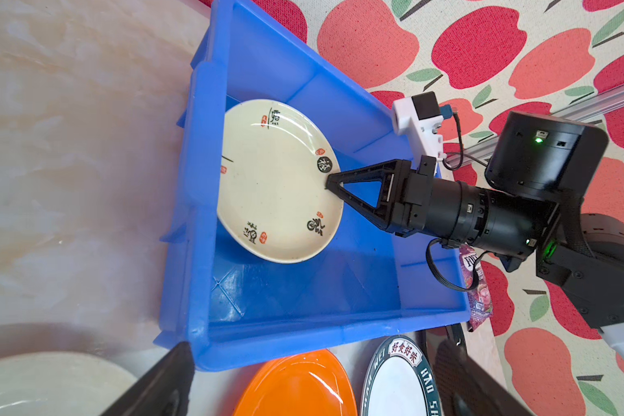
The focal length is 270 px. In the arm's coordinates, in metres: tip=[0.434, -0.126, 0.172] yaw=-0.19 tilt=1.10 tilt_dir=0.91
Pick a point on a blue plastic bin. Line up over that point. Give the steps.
Blue plastic bin: pixel (202, 170)
Where the gripper would land: (229, 351)
Gap right in the image ≈ -0.030 m
Gap up in the image ≈ 0.085 m
Image right, in the arm's axes = (cos(yaw), sin(yaw)) = (cos(-0.19), sin(-0.19)) = (0.982, -0.189)
Image up, in the arm's axes = (-sin(yaw), cos(yaw)) = (0.189, 0.982)
Move = gap right × image right + gap up × image up = -0.030 × (0.982, -0.189) + 0.085 × (0.189, 0.982) = (-0.013, 0.089) m
Target = tip + move = (0.434, -0.126) + (-0.013, 0.089) = (0.421, -0.037) m
Distance to move = √((-0.013)² + 0.089²) = 0.090 m
Already lined up (within 0.02 m)? 0.090 ≥ 0.02, so no
